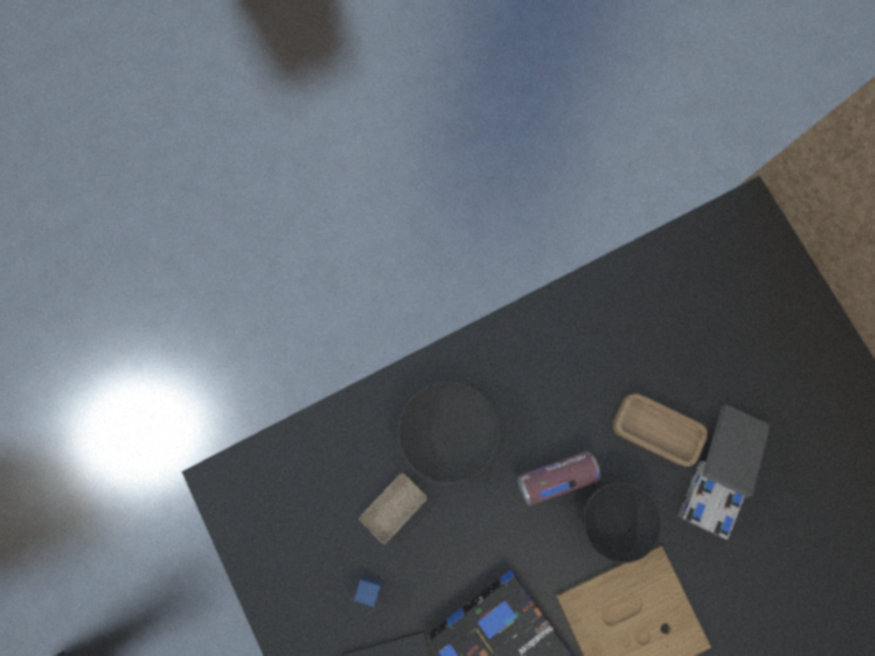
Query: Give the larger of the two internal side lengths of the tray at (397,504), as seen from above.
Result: About 0.105 m.
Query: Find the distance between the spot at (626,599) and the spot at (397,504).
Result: About 0.423 m.
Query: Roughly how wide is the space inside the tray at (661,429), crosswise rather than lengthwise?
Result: About 0.064 m.
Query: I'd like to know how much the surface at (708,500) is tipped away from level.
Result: About 0 degrees.
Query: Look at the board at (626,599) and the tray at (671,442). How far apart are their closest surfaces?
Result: About 0.142 m.
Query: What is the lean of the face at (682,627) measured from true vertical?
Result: About 90 degrees.
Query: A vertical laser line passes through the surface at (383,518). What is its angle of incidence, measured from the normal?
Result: About 0 degrees.
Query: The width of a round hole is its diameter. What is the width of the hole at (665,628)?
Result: About 0.018 m.
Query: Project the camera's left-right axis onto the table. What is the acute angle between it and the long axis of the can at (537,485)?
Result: About 19 degrees.
